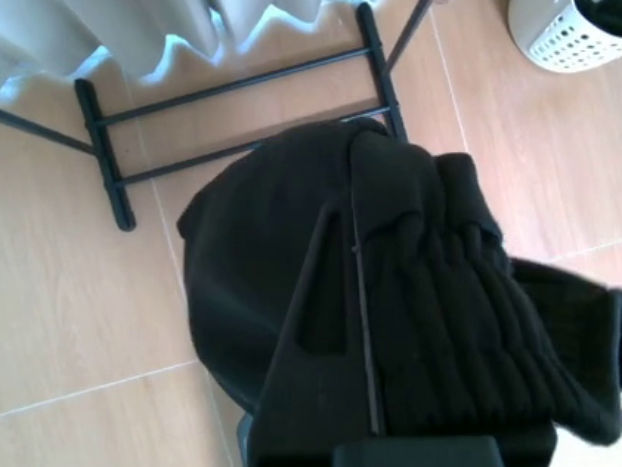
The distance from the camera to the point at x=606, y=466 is 1.3 m.
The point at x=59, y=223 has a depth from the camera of 1.3 m.
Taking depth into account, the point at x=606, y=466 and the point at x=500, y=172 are 0.9 m apart.
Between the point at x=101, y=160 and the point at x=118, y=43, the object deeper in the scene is the point at x=101, y=160.
